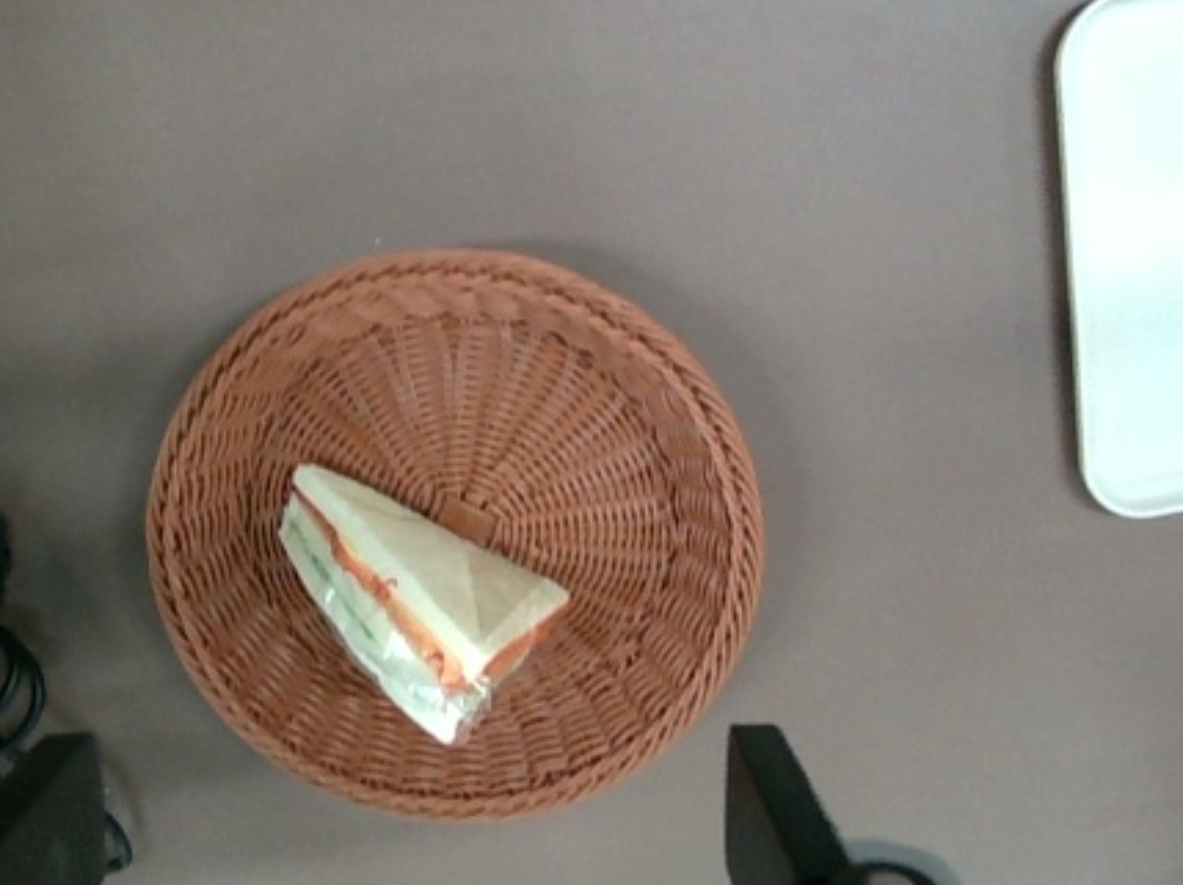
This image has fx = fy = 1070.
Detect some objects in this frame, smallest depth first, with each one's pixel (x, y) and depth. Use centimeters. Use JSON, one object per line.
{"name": "wrapped sandwich", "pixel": [437, 618], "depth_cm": 45.8}
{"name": "brown wicker basket", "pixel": [522, 403], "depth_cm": 53.3}

